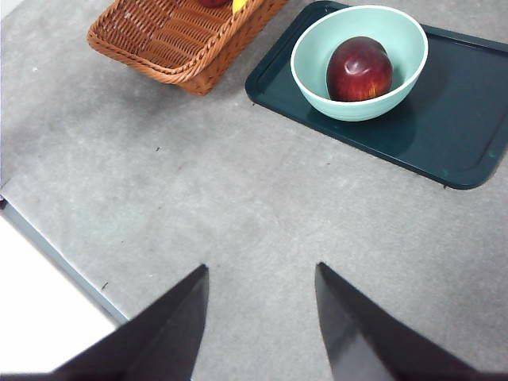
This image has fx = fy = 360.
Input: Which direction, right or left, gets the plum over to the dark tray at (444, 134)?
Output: right
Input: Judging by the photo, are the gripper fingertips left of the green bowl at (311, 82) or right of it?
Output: left
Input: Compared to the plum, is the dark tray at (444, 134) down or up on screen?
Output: down
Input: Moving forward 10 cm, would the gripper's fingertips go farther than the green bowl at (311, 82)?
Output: No.
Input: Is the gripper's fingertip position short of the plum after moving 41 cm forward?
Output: No.
